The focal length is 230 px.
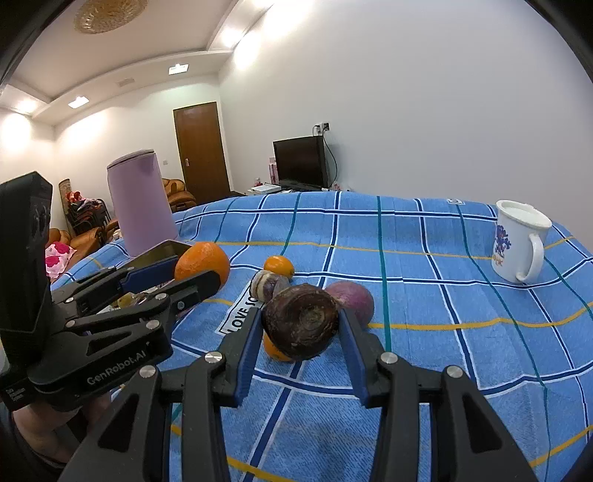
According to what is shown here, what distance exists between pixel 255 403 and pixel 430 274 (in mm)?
252

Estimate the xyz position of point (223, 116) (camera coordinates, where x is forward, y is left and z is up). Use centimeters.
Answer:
(358.4, 144.4, 264.5)

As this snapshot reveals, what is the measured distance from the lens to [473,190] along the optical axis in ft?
3.03

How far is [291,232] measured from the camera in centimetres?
40.2

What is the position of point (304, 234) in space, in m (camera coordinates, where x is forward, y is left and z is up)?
(0.394, -0.010, 0.036)

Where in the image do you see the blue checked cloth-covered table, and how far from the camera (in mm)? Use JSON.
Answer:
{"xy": [426, 296], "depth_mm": 228}

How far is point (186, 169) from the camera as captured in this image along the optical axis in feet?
12.23

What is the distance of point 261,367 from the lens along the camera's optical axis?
0.583ft

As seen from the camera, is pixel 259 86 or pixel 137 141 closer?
pixel 259 86

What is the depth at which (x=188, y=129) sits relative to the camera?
3.45 m

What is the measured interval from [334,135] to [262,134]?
133.9 centimetres

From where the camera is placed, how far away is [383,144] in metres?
1.32

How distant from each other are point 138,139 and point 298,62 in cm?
326.0

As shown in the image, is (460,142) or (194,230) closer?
(194,230)

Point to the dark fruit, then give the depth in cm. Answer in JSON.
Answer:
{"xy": [301, 322], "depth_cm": 11.0}

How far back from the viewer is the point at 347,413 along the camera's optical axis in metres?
0.13

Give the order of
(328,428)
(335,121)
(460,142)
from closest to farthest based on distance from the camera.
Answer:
(328,428) < (460,142) < (335,121)

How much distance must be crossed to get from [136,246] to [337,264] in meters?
0.41

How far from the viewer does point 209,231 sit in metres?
0.46
